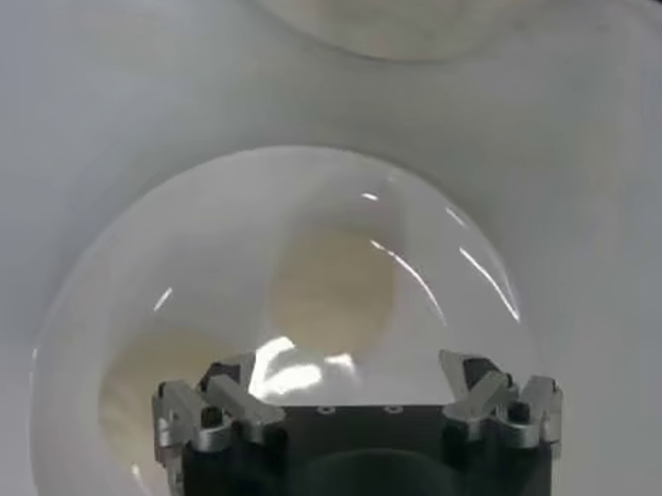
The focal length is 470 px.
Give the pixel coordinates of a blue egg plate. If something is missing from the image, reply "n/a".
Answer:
n/a
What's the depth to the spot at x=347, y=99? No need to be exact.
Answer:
0.31 metres.
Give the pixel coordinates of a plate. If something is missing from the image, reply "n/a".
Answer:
x=197, y=228
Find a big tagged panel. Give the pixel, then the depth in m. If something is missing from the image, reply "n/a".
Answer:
n/a
